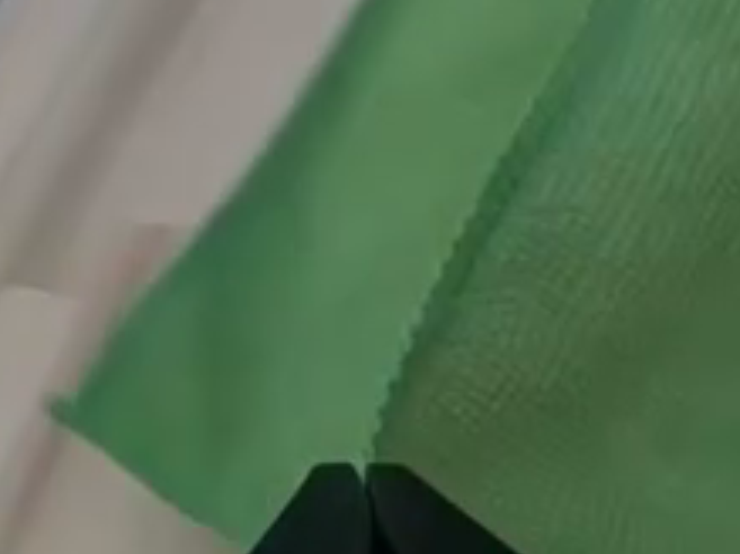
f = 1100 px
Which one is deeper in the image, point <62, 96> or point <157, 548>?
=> point <62, 96>
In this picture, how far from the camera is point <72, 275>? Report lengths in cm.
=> 32.3
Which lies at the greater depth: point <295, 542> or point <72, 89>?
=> point <72, 89>
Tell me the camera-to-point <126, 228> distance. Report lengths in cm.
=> 32.2
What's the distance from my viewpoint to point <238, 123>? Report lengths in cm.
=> 32.0
